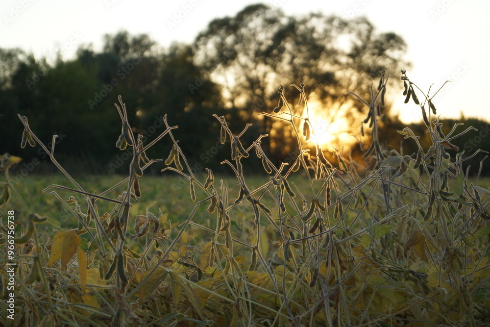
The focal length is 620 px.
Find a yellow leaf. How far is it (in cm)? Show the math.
Location: (82, 268)
Endpoints: (81, 248), (84, 292)
Size in pixels = √((84 - 81)² + (292 - 248)²) = 44 px
Real size ≈ 6.6 cm
Depth = focal length · real size / size in pixels = 620 · 6.6 / 44 = 93.0 cm
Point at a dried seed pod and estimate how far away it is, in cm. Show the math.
Location: (121, 269)
Endpoints: (119, 253), (123, 283)
Size in pixels = √((123 - 119)² + (283 - 253)²) = 30 px
Real size ≈ 4.5 cm
Depth = focal length · real size / size in pixels = 620 · 4.5 / 30 = 93.0 cm
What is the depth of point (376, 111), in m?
1.233
